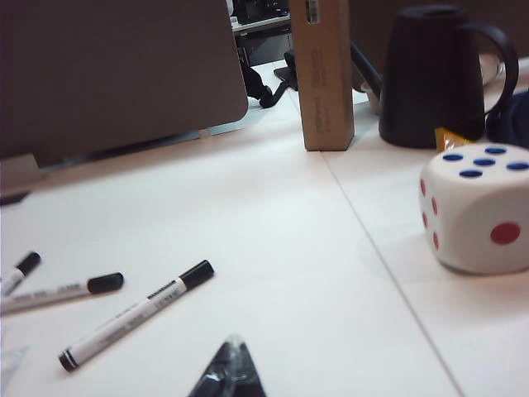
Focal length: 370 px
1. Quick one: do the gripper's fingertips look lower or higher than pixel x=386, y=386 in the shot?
Higher
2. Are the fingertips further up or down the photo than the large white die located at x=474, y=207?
Down
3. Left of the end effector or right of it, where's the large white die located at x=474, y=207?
Right
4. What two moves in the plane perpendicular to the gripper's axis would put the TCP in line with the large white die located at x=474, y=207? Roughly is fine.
15 cm right, 7 cm down
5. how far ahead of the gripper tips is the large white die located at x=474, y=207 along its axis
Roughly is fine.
17 cm
